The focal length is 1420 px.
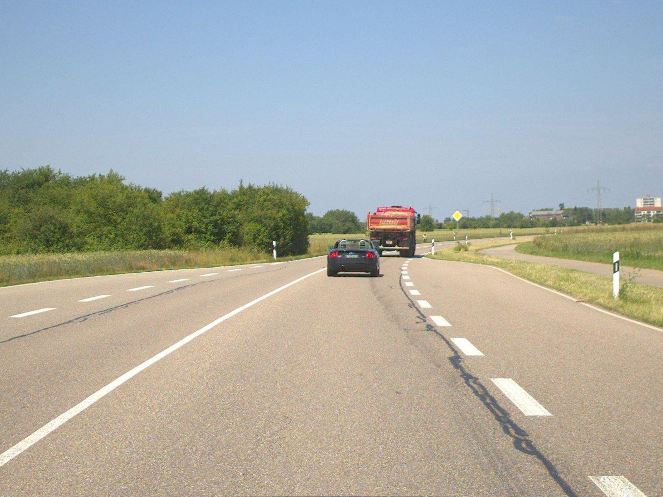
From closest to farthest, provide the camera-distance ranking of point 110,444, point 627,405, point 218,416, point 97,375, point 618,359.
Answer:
point 110,444 < point 218,416 < point 627,405 < point 97,375 < point 618,359

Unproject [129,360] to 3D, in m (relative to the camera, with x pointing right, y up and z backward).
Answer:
(-2.41, -1.32, -16.90)

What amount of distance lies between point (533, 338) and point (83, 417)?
425 inches

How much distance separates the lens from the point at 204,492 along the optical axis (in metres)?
8.33

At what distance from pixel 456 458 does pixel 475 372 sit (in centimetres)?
620

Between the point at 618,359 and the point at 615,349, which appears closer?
the point at 618,359

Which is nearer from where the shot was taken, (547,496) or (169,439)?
(547,496)

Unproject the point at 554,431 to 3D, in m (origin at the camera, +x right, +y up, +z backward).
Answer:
(1.74, -1.42, -11.09)

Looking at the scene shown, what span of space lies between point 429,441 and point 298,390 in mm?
3435

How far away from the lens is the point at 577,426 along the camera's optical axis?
449 inches

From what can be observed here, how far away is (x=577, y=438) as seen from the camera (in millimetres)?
10661

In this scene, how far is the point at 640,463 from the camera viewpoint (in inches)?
379

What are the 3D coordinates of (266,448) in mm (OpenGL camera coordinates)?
(-458, -1403, -10004)

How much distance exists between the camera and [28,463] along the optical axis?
9389 millimetres

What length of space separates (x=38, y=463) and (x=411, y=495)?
2.61 meters

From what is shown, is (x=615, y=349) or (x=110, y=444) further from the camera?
(x=615, y=349)

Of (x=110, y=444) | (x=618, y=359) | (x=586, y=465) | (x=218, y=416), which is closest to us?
(x=586, y=465)

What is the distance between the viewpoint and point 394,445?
33.7 ft

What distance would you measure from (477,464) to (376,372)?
20.4ft

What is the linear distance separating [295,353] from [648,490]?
9772mm

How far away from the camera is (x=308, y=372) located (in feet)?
50.9

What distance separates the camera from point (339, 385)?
1429 centimetres

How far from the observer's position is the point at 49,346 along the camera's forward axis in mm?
18840
